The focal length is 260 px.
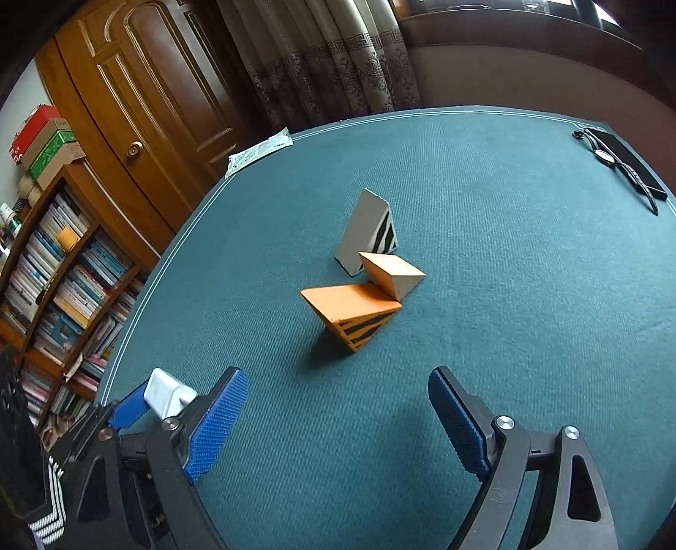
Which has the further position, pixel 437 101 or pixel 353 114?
pixel 353 114

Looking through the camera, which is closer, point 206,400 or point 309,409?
point 206,400

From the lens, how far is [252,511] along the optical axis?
109mm

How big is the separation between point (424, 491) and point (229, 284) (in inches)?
8.86

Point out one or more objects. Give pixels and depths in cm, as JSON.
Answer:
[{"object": "orange striped wedge", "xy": [353, 311], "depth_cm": 13.3}]

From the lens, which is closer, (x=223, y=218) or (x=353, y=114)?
(x=223, y=218)

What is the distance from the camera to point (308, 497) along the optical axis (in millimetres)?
109

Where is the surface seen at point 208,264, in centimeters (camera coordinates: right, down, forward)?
(-14.8, -3.6, 26.7)

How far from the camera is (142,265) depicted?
2.616ft

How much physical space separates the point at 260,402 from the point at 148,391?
0.086m

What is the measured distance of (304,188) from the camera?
28.6cm

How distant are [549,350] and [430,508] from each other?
104 mm

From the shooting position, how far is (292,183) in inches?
12.06

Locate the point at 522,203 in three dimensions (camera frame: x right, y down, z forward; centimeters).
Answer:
(15.5, -7.8, 16.9)

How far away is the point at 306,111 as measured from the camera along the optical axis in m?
0.765

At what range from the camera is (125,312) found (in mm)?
854

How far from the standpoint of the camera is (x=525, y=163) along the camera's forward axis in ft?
0.642

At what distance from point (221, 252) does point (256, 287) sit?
94 millimetres
